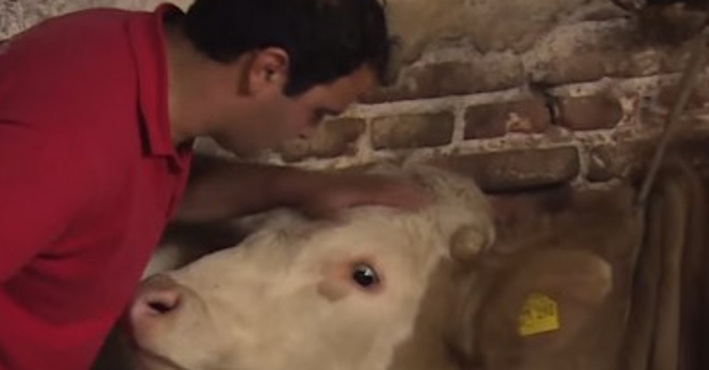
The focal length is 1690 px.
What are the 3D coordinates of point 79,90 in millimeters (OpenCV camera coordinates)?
(-277, -95, 1696)

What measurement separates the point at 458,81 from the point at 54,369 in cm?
84

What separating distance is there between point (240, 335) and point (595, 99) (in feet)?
2.48

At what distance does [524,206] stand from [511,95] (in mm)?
223

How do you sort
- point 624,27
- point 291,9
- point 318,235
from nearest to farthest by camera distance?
1. point 291,9
2. point 318,235
3. point 624,27

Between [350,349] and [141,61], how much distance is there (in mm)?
530

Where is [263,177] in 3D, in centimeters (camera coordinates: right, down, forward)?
(-12, -1, 218)

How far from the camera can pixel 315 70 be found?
5.75 feet

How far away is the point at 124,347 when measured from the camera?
2.35m

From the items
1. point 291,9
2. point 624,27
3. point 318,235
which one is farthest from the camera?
point 624,27

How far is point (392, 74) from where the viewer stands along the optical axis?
95.1 inches

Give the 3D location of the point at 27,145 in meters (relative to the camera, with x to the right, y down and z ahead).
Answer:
(-0.31, -0.04, 1.60)

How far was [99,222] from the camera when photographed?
5.75ft

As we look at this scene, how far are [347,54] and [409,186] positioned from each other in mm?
505

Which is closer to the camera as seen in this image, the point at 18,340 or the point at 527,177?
the point at 18,340

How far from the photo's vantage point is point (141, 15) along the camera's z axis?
6.03 ft

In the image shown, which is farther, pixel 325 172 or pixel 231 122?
pixel 325 172

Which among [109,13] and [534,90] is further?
[534,90]

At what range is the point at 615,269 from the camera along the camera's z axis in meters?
2.24

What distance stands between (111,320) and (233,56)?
361 mm

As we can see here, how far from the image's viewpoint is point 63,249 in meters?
1.74

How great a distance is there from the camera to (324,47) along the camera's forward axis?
68.2 inches

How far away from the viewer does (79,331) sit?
6.15 ft
